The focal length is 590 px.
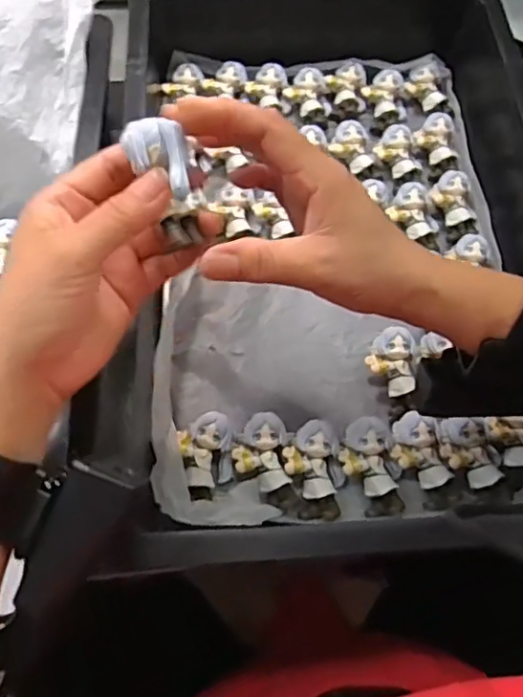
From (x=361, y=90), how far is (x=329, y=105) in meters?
0.03

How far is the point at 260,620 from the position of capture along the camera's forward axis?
49.9 centimetres

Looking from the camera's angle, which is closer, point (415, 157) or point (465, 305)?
point (465, 305)

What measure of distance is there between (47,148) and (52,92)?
4.2 centimetres

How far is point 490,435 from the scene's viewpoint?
394 mm

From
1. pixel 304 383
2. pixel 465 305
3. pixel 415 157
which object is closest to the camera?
pixel 465 305

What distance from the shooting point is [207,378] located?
0.42m

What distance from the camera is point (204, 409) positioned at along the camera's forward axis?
0.41 metres

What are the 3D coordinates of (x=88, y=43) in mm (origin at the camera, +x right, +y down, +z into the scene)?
(-124, -220, 410)

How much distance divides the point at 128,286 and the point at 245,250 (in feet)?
0.21

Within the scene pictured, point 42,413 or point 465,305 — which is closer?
point 42,413

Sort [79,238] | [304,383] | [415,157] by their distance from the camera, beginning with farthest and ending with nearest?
[415,157] > [304,383] > [79,238]

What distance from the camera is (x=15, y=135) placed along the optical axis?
387 mm

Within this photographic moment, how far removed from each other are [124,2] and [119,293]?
287 millimetres

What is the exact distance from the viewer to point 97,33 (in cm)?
42.1

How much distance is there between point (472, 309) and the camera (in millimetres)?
291

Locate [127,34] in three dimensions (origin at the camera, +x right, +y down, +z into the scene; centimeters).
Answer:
(-10.2, -24.0, 43.4)

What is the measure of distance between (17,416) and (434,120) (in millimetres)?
408

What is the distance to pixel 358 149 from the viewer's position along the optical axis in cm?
47.4

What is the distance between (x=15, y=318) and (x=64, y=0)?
28.0 centimetres

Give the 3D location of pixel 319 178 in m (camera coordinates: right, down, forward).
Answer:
(0.027, -0.081, 0.271)

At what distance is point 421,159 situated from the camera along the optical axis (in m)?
0.50

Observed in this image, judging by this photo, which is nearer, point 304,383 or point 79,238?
point 79,238
